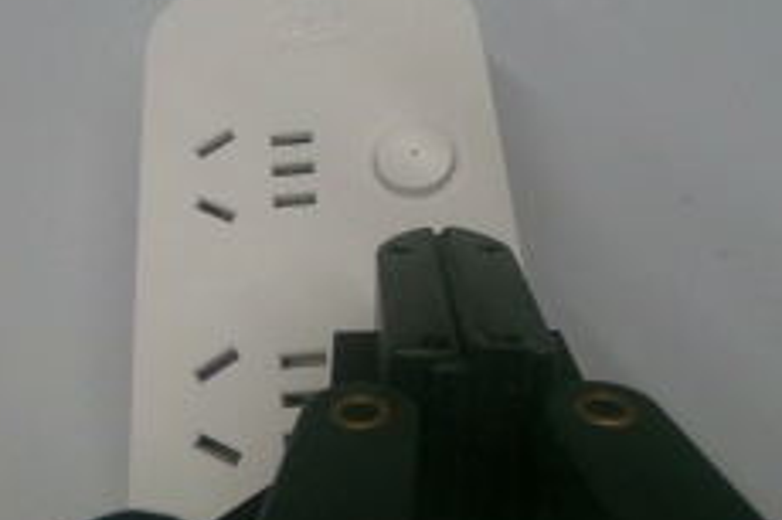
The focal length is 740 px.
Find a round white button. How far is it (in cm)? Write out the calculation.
Pixel: (413, 154)
Edges: (375, 159), (453, 159)
Apparent size = 453 - 375 = 78 px
True size ~ 1.4 cm
Depth = focal length * true size / apparent size = 740 * 1.4 / 78 = 13.3 cm
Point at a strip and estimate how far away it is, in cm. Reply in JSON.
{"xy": [321, 144], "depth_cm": 13.5}
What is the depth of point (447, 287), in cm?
8.5
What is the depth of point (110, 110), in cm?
17.6
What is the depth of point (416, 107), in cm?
13.8
